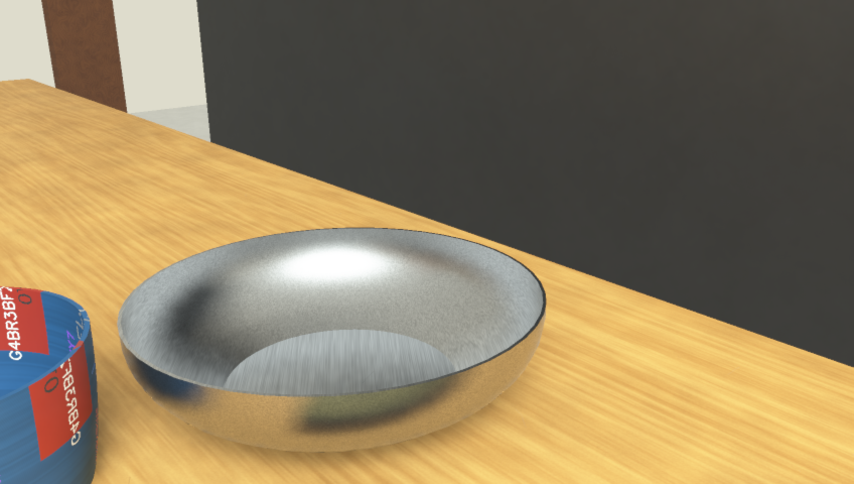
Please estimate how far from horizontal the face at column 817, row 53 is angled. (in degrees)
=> 90 deg.
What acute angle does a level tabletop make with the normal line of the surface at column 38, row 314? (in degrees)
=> 2 deg.
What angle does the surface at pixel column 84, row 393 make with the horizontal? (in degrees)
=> 87 deg.
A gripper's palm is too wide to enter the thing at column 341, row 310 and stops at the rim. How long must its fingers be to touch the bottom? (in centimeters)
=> 4.1 cm.
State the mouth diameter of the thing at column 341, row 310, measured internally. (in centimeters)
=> 16.9 cm.
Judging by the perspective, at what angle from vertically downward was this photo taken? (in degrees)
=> 71 deg.
